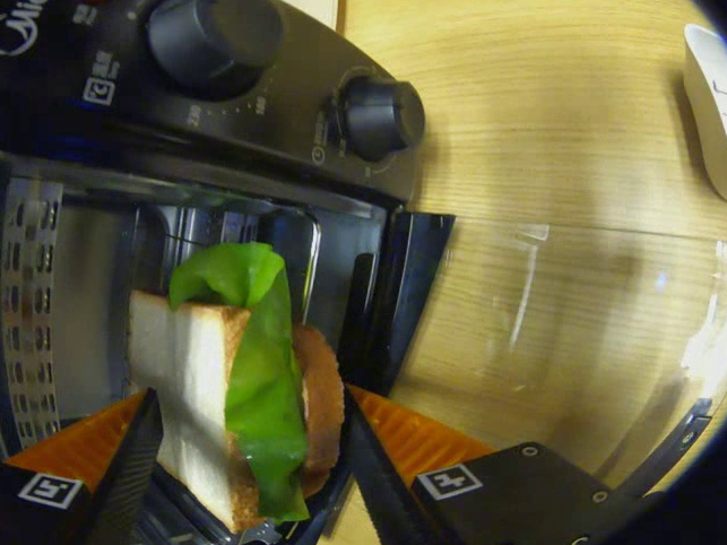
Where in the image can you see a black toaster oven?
[36, 40]

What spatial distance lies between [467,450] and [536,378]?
2.62 inches

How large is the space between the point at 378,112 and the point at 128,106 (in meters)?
0.080

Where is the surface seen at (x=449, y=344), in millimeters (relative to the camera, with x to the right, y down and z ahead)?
(43, 39, 172)

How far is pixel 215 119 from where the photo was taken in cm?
7.8

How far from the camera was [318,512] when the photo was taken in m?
0.166

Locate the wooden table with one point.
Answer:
(521,17)

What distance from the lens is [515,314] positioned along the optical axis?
158mm

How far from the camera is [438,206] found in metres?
0.181

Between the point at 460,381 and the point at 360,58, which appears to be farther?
the point at 460,381

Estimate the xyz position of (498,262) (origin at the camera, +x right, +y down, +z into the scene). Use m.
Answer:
(0.063, -0.004, 0.164)

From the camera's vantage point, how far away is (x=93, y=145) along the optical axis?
6.2cm

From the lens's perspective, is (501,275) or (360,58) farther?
(501,275)

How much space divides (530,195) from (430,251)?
0.192ft

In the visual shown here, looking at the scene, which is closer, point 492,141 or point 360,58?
point 360,58

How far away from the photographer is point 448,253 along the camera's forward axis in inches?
6.95

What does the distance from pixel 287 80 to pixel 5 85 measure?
0.255 feet

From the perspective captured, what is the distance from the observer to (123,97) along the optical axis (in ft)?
0.188

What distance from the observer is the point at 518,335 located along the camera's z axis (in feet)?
0.512
